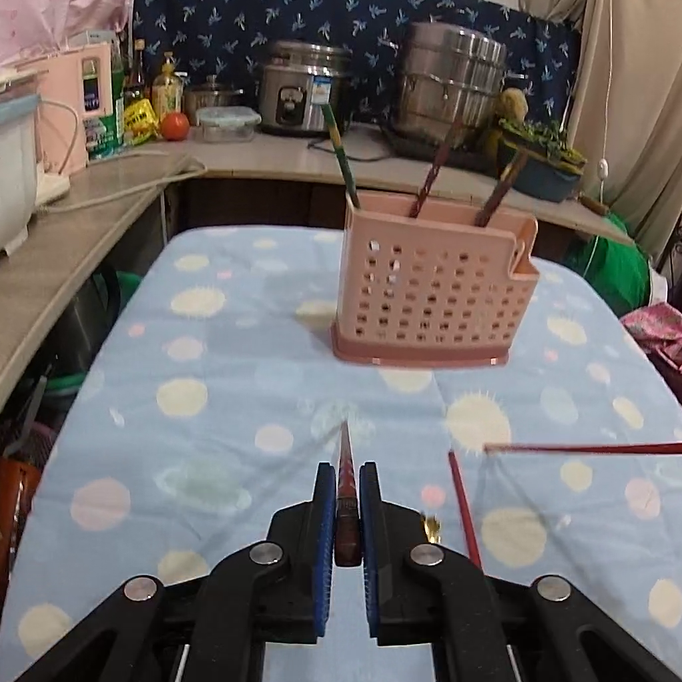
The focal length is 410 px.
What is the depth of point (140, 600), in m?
0.062
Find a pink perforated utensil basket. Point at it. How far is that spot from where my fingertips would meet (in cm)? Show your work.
Where the fingertips would meet: pixel (346, 473), depth ≈ 13.1 cm
Pink perforated utensil basket: pixel (436, 290), depth ≈ 33.6 cm
Ahead = object depth − fingertip depth = 33.6 − 13.1 = 20.5 cm
Right of the fingertips ≈ 7.6 cm
Down from the fingertips ≈ -9.9 cm
Distance = √(ahead² + right² + down²) = √(20.5² + 7.6² + (-9.9)²) = 24.0 cm
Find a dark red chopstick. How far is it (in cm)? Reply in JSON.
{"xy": [454, 465], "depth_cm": 30.8}
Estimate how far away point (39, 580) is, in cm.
18.7
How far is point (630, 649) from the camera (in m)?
0.045
